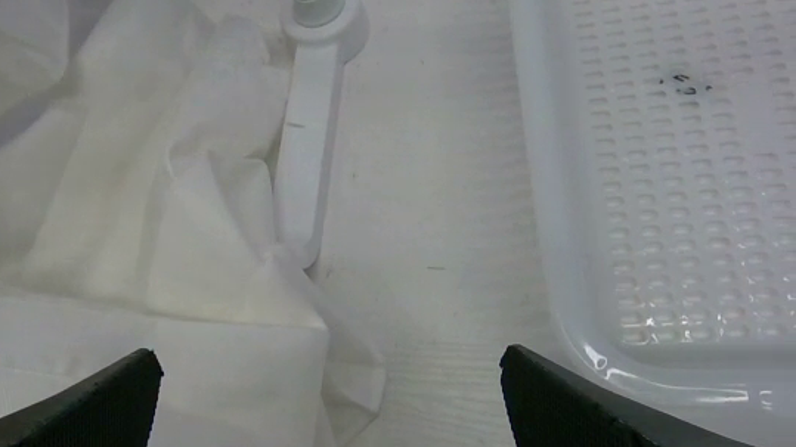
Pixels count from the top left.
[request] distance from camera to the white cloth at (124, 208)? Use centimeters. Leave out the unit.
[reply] 36.5
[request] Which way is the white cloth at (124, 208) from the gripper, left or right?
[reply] left
